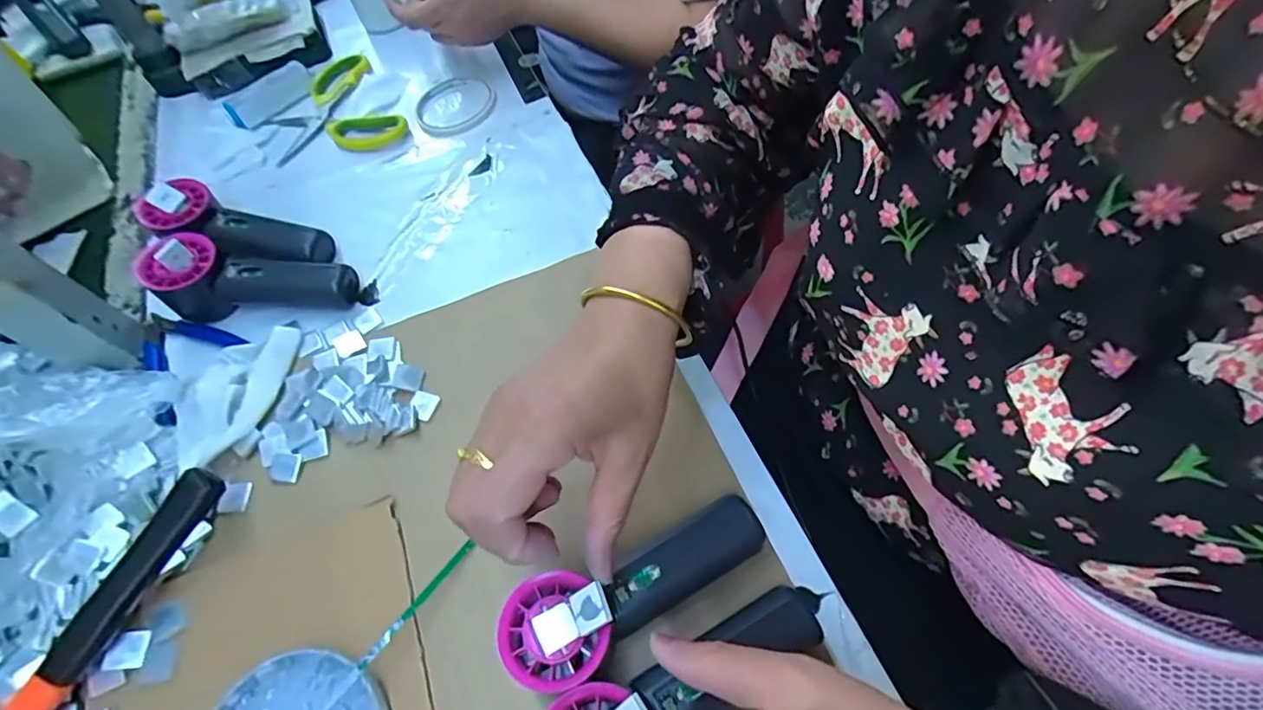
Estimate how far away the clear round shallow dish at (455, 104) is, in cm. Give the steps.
Endpoints: (415, 107), (494, 107)
Actual size ≈ 8.2 cm
Apparent size = 494 - 415 = 79 px
Focal length ≈ 580 px
Distance from the camera = focal length * actual size / apparent size = 580 * 8.2 / 79 = 60.2 cm
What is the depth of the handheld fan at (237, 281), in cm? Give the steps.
Endpoints: (135, 260), (352, 306)
Actual size ≈ 18.1 cm
Apparent size = sqrt((352 - 135)^2 + (306 - 260)^2) = 222 px
Distance from the camera = focal length * actual size / apparent size = 580 * 18.1 / 222 = 47.3 cm
